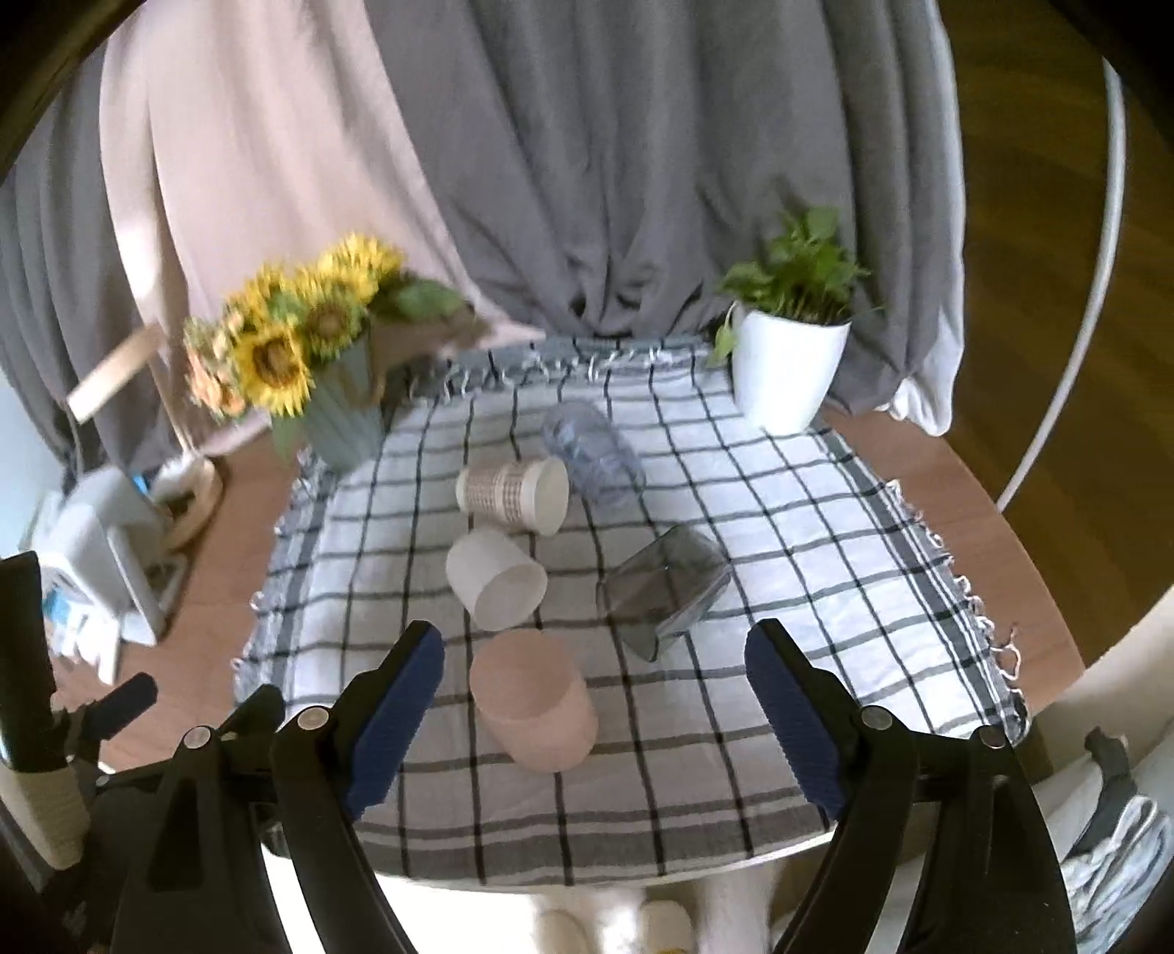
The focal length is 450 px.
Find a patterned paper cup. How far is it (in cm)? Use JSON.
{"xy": [514, 492], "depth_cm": 39.3}
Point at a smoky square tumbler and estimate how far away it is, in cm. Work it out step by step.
Location: (668, 590)
Edges: (614, 630), (715, 542)
Span in the image = √((715 − 614)² + (630 − 542)²) = 134 px
Real span ≈ 10.8 cm
Distance from the camera = focal length × real span ÷ span in the image = 450 × 10.8 ÷ 134 = 36.3 cm
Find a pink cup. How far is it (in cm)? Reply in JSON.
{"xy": [533, 707], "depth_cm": 21.4}
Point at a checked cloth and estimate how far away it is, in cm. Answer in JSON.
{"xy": [769, 558], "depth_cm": 39.5}
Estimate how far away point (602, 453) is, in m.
0.42
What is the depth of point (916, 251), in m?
0.37
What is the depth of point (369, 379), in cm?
47.2
